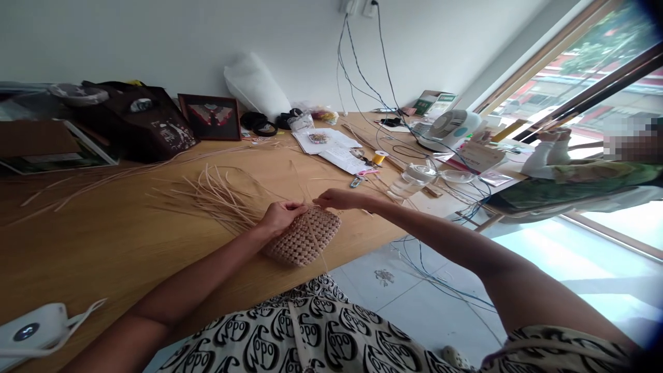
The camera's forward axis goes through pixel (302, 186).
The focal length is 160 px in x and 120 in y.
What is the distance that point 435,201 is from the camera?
0.610 meters

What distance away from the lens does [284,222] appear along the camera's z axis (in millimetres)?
304

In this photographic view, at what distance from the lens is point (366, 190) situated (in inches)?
23.13

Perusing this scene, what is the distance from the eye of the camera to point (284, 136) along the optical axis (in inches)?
34.51

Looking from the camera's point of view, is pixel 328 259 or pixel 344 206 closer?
pixel 344 206

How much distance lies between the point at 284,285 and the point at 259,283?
0.164 feet

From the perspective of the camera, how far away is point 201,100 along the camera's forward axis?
669mm

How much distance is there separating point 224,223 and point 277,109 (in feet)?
2.827

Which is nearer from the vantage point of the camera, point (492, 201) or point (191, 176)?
point (191, 176)

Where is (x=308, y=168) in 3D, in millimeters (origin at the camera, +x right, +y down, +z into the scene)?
(23, -94, 648)

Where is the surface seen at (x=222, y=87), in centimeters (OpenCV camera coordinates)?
(-44.1, -71.8, 89.0)

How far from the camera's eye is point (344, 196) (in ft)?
1.041

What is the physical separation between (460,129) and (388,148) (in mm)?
375

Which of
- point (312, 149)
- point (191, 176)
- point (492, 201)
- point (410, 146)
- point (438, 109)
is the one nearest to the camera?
point (191, 176)

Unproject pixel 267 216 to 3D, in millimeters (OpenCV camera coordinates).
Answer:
(-66, 76, 304)

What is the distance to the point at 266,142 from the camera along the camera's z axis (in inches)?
30.80

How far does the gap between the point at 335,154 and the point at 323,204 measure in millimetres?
459

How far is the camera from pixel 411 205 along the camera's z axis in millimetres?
565

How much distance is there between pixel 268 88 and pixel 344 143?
56.2cm

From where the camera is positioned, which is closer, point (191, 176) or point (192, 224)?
point (192, 224)

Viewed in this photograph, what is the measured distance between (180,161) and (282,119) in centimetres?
63.5

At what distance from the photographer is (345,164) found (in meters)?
0.685

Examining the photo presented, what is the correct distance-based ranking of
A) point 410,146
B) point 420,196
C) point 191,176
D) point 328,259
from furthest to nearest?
point 410,146 → point 420,196 → point 191,176 → point 328,259
